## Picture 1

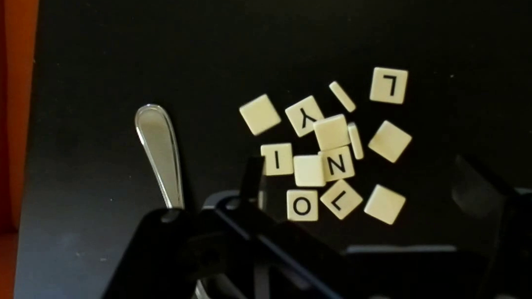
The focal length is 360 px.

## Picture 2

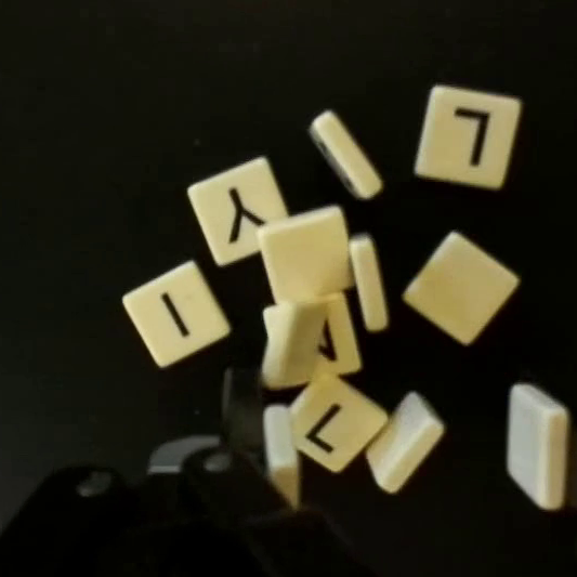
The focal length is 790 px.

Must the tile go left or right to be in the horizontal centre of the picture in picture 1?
left

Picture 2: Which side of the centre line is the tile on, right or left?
left

